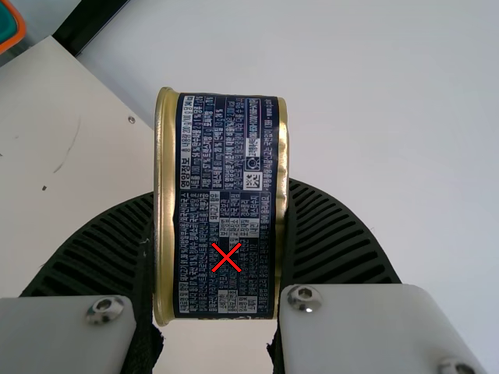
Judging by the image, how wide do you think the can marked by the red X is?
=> About 4.6 cm.
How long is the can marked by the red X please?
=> About 8.0 cm.
